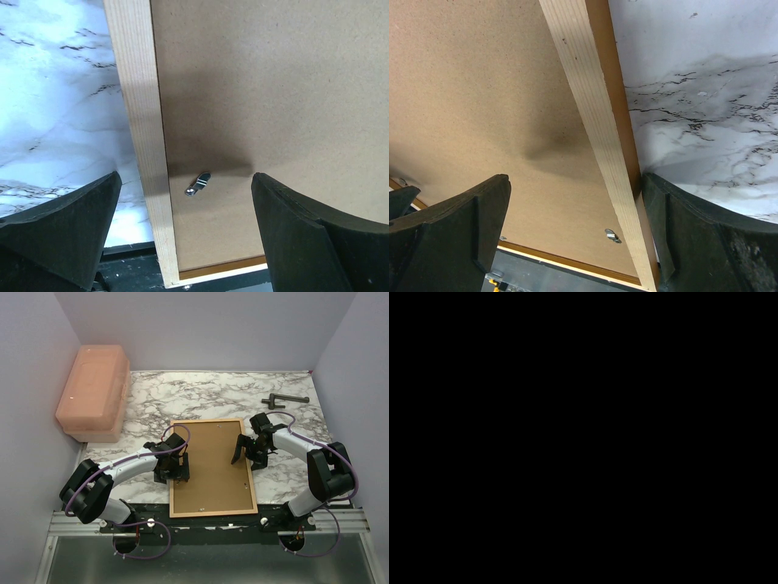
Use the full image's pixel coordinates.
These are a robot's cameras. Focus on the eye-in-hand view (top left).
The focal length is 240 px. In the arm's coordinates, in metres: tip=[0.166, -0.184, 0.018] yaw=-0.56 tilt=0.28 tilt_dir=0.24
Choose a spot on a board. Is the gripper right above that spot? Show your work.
Board: pixel (273, 91)
Where the gripper would land: (185, 177)
Gap right in the image ≈ 0.047 m
Gap up in the image ≈ 0.054 m
Image right, in the arm's axes = (cos(yaw), sin(yaw)) = (cos(-0.56), sin(-0.56)) = (0.847, -0.531)
Image up, in the arm's axes = (-sin(yaw), cos(yaw)) = (0.531, 0.847)
Move = gap right * image right + gap up * image up = 0.047 * (0.847, -0.531) + 0.054 * (0.531, 0.847) = (0.068, 0.021) m
Target = tip + move = (0.166, -0.184) + (0.068, 0.021) = (0.234, -0.163) m
Distance to move = sqrt(0.068^2 + 0.021^2) = 0.071 m
Lined up (within 0.02 m)? 0.071 >= 0.02, so no
